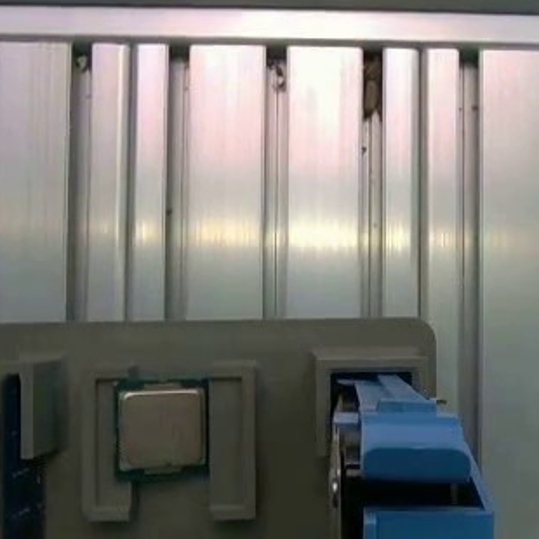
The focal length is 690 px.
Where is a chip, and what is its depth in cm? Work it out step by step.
Position in the image: (159, 430)
Edges: (117, 429), (206, 429)
Apparent span = 206 - 117 = 89 px
Physical span ≈ 3.3 cm
Distance from the camera = focal length × physical span / apparent span = 690 × 3.3 / 89 = 25.6 cm
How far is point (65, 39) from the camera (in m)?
0.28
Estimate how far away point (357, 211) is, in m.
0.28
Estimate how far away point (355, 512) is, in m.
0.12
